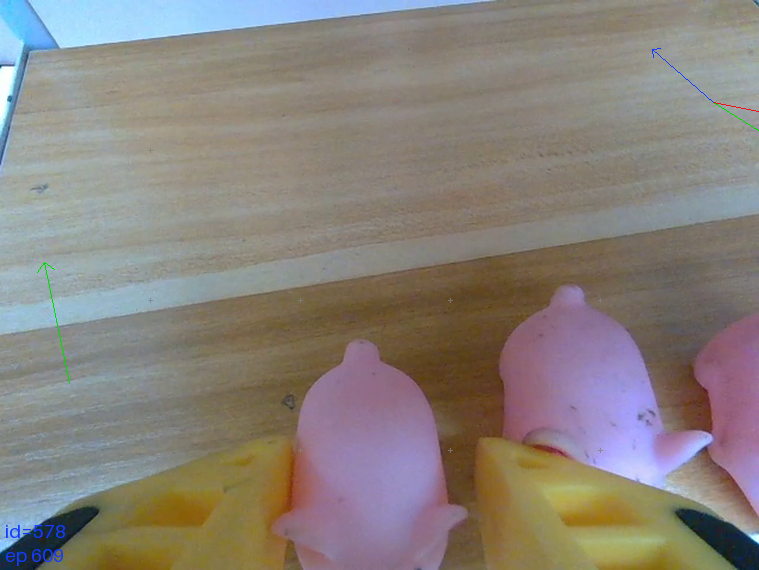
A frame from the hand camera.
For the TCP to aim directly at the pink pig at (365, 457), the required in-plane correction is 3 mm left and 11 mm up.
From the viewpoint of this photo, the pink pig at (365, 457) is 79 mm away.
